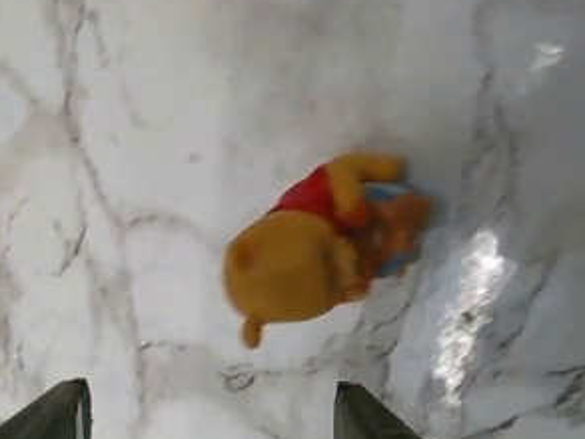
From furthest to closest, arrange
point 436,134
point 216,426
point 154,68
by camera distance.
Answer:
point 216,426 → point 154,68 → point 436,134

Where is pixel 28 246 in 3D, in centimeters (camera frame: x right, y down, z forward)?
(-9.0, 0.9, 26.3)

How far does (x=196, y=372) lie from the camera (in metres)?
0.24

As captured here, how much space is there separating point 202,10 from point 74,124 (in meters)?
0.06

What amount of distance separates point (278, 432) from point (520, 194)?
10.3 centimetres

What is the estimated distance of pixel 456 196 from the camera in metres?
0.18

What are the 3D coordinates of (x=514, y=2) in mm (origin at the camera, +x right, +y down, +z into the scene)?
(44, -43, 165)

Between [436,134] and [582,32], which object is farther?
[436,134]

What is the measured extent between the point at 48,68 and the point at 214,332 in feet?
0.30

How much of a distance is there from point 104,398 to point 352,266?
0.14 metres

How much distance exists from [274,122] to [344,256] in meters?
0.05

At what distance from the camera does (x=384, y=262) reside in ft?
0.56

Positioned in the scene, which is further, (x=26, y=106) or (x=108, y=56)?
(x=26, y=106)

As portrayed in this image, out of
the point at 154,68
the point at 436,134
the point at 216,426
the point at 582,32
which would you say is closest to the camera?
the point at 582,32

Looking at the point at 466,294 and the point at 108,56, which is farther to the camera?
the point at 108,56

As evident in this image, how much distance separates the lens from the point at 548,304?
0.585 ft

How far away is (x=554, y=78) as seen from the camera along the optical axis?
0.17 meters

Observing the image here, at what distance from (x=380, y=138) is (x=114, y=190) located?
89 millimetres

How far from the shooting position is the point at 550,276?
0.18m

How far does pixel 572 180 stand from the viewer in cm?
16.8

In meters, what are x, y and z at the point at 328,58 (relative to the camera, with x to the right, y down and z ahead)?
(0.008, -0.037, 0.188)

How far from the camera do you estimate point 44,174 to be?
24.9 centimetres

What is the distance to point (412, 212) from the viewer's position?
0.17 m
